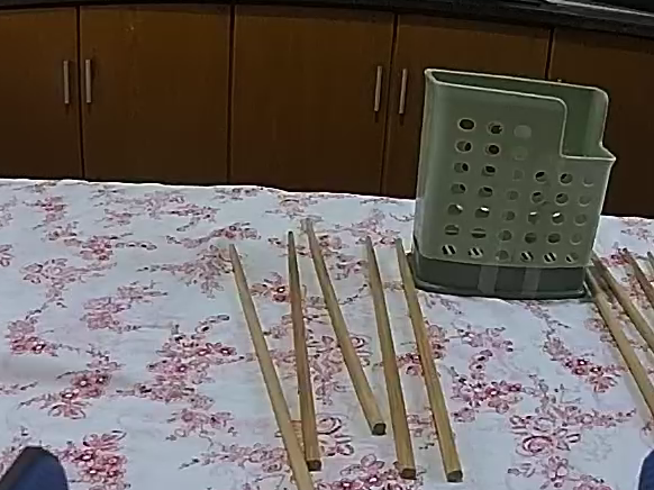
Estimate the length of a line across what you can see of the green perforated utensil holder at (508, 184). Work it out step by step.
Actual size ≈ 13.2 cm
Edges: (418, 179), (606, 194)
Size in the image = √((606 − 418)² + (194 − 179)²) = 189 px
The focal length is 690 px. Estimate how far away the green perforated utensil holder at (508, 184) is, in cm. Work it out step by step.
Distance from the camera = focal length × actual size ÷ size in the image = 690 × 13.2 ÷ 189 = 48.2 cm
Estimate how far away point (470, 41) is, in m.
1.568
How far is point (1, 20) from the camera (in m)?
1.482
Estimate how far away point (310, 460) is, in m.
0.309
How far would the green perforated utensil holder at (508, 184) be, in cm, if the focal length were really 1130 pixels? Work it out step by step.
Distance from the camera = focal length × actual size ÷ size in the image = 1130 × 13.2 ÷ 189 = 78.9 cm
